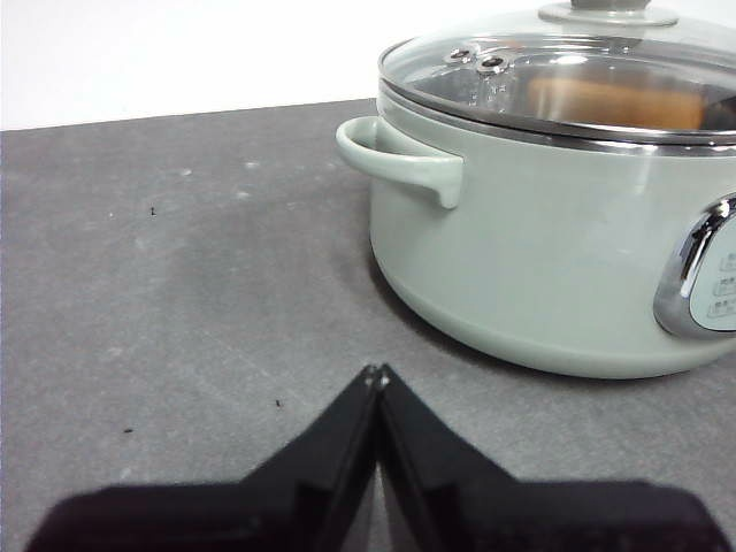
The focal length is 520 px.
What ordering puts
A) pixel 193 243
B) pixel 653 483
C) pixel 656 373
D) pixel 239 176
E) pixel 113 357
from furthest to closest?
pixel 239 176
pixel 193 243
pixel 113 357
pixel 656 373
pixel 653 483

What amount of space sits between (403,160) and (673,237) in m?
0.12

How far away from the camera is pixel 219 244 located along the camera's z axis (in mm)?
409

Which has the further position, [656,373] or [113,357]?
[113,357]

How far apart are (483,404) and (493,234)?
0.09 m

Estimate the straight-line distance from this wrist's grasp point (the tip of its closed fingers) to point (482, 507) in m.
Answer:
0.08

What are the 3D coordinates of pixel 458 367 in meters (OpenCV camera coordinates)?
(0.046, 0.051, 0.296)

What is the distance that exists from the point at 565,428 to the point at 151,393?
215 millimetres

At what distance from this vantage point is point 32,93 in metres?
0.63

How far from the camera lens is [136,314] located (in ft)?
1.10

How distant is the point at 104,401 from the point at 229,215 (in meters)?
0.21

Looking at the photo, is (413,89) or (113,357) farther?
(113,357)

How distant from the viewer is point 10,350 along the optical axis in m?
0.31

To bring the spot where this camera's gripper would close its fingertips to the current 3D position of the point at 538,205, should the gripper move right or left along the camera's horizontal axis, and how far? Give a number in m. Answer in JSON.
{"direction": "right", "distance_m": 0.068}

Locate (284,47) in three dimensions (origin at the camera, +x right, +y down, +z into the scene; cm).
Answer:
(-12.1, -30.1, 69.0)

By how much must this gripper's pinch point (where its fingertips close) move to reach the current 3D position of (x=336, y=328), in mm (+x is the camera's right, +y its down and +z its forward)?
(-25, 5, 192)

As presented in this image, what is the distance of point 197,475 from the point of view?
9.41 inches

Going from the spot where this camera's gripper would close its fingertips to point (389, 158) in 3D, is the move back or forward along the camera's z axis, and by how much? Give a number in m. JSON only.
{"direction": "forward", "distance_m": 0.099}

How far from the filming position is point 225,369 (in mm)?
295

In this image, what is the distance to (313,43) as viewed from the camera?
0.70 metres

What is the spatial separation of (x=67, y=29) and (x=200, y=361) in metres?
0.52

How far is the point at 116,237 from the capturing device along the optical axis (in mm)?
418

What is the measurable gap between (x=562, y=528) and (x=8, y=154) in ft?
2.26

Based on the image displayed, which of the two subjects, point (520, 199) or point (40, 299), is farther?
point (40, 299)

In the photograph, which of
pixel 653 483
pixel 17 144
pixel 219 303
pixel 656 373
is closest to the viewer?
pixel 653 483

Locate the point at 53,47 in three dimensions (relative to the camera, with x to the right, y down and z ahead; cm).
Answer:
(-37.6, -26.7, 61.0)

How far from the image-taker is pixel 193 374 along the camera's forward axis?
292 mm
